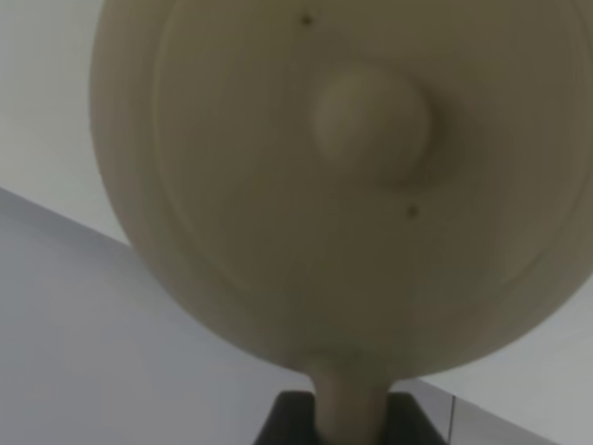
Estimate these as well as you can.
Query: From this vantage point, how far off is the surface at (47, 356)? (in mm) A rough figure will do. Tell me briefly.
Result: 386 mm.
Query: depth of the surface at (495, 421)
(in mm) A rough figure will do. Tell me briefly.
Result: 405 mm, roughly.
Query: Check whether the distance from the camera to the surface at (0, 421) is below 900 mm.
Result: yes
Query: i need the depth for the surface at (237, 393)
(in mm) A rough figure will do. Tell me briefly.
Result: The camera is 413 mm from the surface at (237, 393).
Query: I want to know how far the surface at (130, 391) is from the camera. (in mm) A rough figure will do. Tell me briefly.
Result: The surface at (130, 391) sits about 400 mm away.
